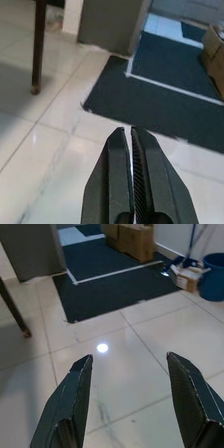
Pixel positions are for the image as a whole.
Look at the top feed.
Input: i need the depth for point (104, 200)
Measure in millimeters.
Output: 69
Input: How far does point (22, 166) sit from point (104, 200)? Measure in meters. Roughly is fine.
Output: 1.00
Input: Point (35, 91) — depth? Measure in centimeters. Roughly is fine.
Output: 135
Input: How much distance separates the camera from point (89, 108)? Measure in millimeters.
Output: 1384
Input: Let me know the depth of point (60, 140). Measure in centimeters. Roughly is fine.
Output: 115
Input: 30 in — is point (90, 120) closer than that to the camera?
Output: no
